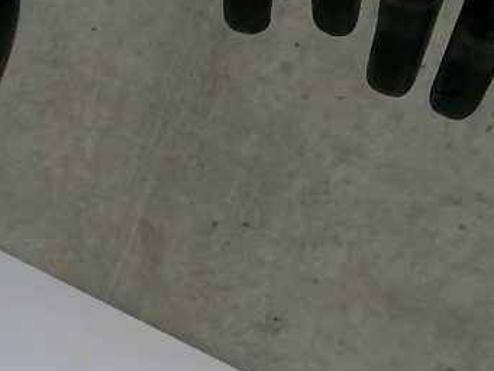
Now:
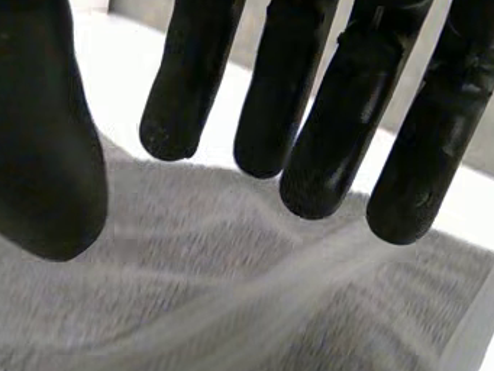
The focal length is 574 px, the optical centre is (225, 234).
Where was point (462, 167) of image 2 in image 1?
[141, 325]
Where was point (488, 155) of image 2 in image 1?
[163, 314]
